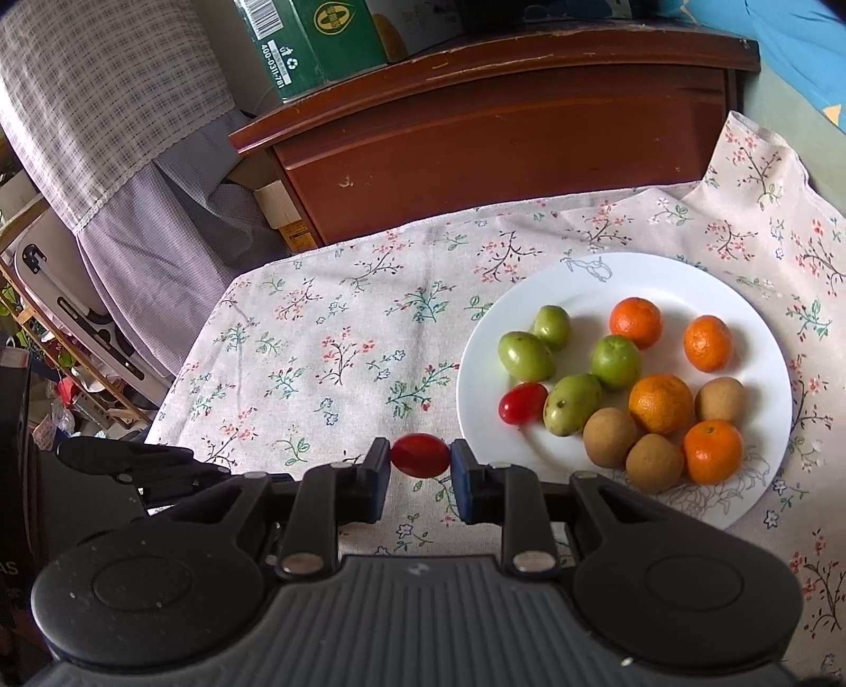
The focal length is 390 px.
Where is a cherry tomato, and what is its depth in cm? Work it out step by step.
Position in the image: (521, 406)
Edge pixels: (523, 383), (523, 424)
Span in pixels = 424 - 383 = 41 px
Real span ~ 2.2 cm
Distance = focal length * real span / span in pixels = 390 * 2.2 / 41 = 20.9 cm
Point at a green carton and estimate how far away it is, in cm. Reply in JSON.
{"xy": [310, 44], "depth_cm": 24.1}
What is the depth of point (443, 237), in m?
0.350
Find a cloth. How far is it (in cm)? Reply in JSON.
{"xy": [324, 351], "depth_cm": 31.7}
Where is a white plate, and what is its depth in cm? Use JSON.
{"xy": [588, 285], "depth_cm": 25.4}
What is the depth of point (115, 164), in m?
0.401
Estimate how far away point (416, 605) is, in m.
0.048
